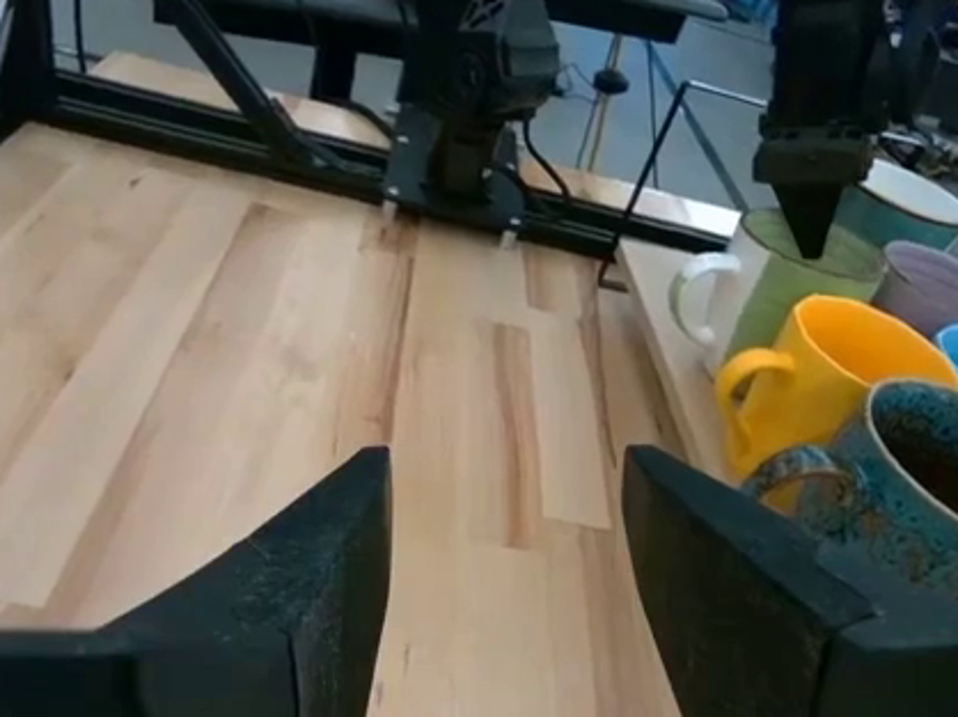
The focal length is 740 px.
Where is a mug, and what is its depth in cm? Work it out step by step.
Pixel: (764, 276)
Endpoints: (677, 320), (852, 234)
Size in pixels = sqrt((852 - 677)^2 + (320 - 234)^2) = 195 px
Real size ≈ 12.4 cm
Depth = focal length * real size / size in pixels = 740 * 12.4 / 195 = 47.1 cm
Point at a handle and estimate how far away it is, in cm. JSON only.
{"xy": [713, 262], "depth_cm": 45.2}
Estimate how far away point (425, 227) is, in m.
0.646
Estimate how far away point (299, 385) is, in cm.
46.1
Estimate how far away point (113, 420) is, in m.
0.404
